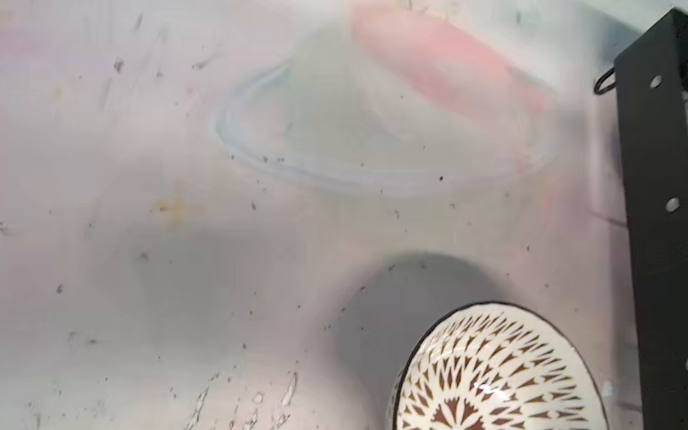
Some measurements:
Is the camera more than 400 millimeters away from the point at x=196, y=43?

No.

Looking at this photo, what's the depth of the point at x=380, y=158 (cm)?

30.5

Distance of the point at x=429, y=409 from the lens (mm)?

236

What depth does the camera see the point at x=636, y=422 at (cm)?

29.1

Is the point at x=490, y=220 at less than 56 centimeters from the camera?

Yes.

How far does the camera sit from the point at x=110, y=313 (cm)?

22.5

